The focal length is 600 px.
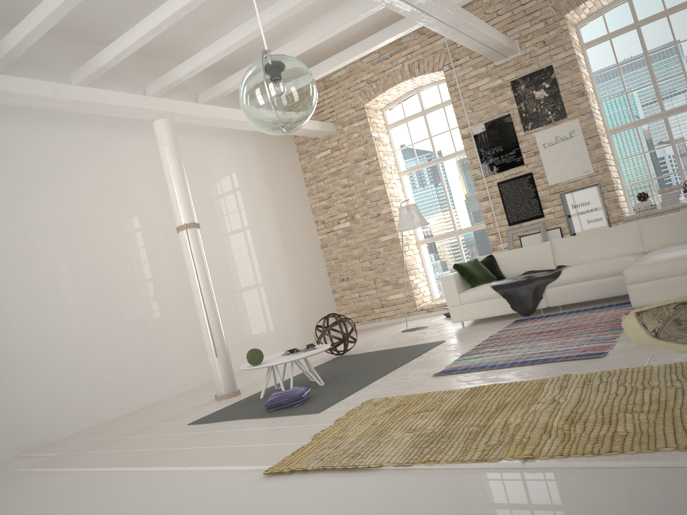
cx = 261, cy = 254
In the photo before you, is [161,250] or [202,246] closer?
[202,246]

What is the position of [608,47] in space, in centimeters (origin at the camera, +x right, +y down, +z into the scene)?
(496, -295, 854)

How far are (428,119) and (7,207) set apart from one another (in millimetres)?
7010

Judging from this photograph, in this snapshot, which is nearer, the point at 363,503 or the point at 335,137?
the point at 363,503

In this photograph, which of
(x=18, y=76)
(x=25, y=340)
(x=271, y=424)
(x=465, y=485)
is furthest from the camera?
(x=18, y=76)

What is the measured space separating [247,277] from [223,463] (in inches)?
223

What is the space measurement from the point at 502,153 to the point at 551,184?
0.82 metres

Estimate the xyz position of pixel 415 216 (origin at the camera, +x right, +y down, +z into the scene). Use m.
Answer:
(2.05, -0.51, 7.93)

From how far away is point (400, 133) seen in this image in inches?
418

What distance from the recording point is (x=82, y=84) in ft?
24.7

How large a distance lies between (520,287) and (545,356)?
2512mm

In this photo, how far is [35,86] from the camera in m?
6.09

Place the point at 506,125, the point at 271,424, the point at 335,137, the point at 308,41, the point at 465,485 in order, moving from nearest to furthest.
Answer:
the point at 465,485
the point at 271,424
the point at 308,41
the point at 506,125
the point at 335,137

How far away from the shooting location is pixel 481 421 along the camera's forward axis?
10.7 feet

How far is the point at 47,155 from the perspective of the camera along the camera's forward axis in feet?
23.2

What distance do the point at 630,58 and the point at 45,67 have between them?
790cm

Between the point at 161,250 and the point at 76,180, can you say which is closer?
the point at 76,180

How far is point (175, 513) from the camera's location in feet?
10.0

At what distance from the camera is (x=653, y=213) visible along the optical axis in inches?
306

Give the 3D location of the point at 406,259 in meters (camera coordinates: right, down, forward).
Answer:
(2.46, 0.08, 10.10)

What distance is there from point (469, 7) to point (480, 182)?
8.63 feet

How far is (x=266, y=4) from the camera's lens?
26.5 ft

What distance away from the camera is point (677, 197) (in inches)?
323
